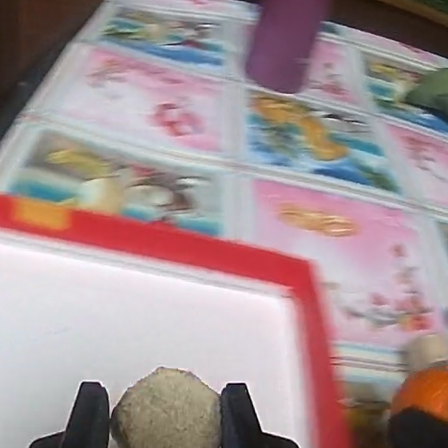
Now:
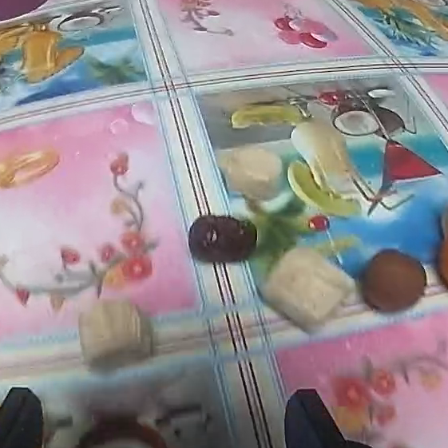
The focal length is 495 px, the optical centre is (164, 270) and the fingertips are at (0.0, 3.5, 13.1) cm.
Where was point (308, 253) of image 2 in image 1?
out of view
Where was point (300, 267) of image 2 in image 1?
out of view
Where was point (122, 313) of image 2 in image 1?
[445, 344]
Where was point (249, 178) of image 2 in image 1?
out of view
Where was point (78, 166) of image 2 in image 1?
[370, 239]
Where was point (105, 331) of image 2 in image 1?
[438, 352]
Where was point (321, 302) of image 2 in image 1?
out of view
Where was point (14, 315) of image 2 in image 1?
[345, 326]
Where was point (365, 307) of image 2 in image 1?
out of view
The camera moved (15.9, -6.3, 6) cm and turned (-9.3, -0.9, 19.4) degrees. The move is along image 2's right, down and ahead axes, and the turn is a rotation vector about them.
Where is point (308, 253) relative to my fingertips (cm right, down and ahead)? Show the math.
In image 1: out of view, so can't triangulate
Depth ≈ 16.6 cm
Right of the camera ≈ 5.0 cm
Down from the camera ≈ -0.6 cm
Offset = (right, down, depth) - fingertips = (5.0, -0.6, 16.6) - (0.0, 3.5, 13.1) = (5.0, -4.1, 3.5) cm
Would the fingertips close on that exact spot? no
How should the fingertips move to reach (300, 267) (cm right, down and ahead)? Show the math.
In image 1: out of view, so can't triangulate
Depth ≈ 16.3 cm
Right of the camera = (x - centre x) · depth / focal length = (300 - 164) · 16.3 / 495 = 4.5 cm
Down from the camera = (y - centre y) · depth / focal length = (267 - 270) · 16.3 / 495 = -0.1 cm
Offset = (right, down, depth) - fingertips = (4.5, -0.1, 16.3) - (0.0, 3.5, 13.1) = (4.5, -3.6, 3.2) cm
Would the fingertips close on that exact spot? no
